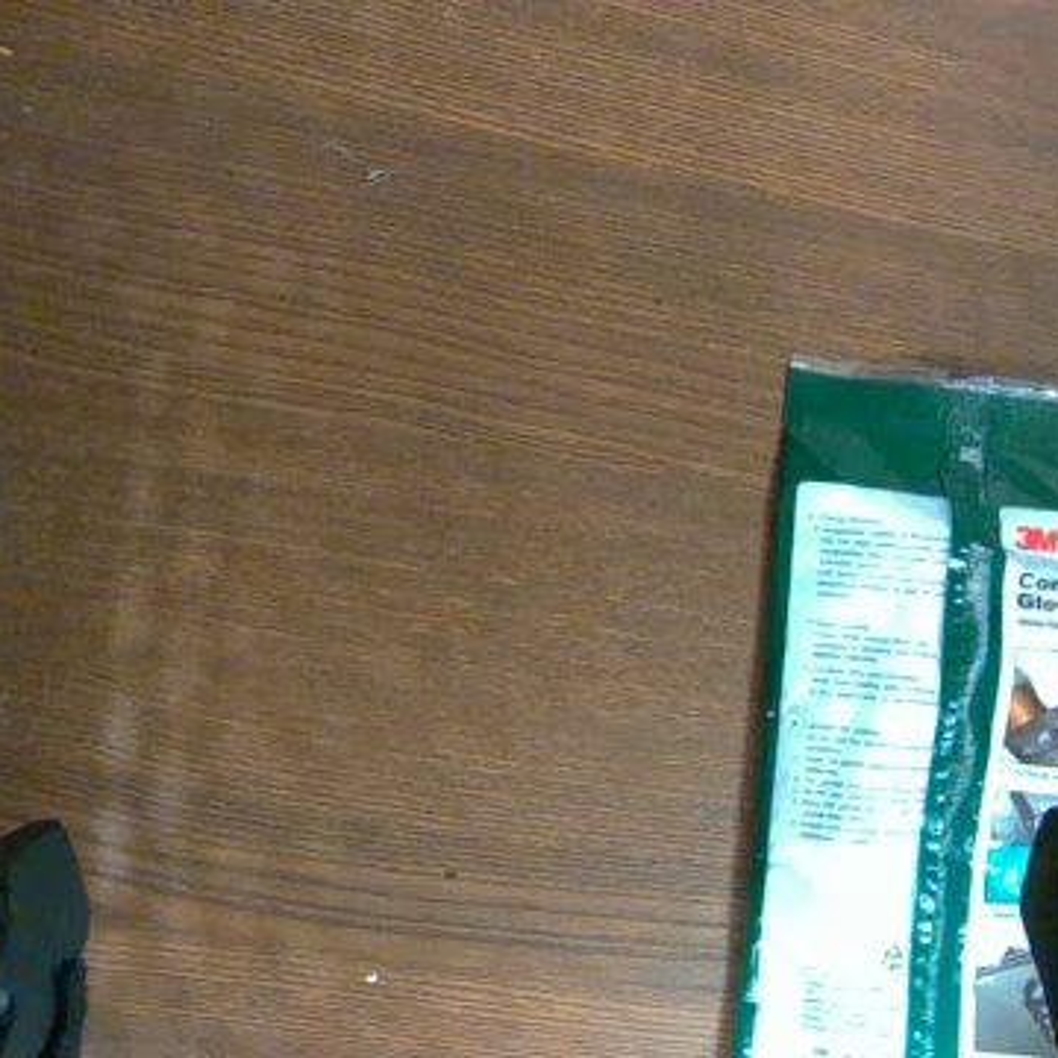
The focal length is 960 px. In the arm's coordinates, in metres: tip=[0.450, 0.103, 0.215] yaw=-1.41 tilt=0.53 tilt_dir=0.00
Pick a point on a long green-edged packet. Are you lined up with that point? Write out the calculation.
Long green-edged packet: pixel (974, 486)
Going straight down, the gripper lands at: (494, 678)
Error right in the picture ~ 0.163 m
Error up in the picture ~ 0.066 m
Picture right, in the arm's axes = (cos(yaw), sin(yaw)) = (cos(-1.41), sin(-1.41)) = (0.160, -0.987)
Picture up, in the arm's axes = (-sin(yaw), cos(yaw)) = (0.987, 0.160)
Move = error right * picture right + error up * picture up = 0.163 * (0.160, -0.987) + 0.066 * (0.987, 0.160) = (0.091, -0.150) m
New position = tip + move = (0.450, 0.103) + (0.091, -0.150) = (0.541, -0.047) m
Length of the move = sqrt(0.091**2 + (-0.150)**2) = 0.175 m
Lined up (within 0.02 m)? 0.175 >= 0.02, so no
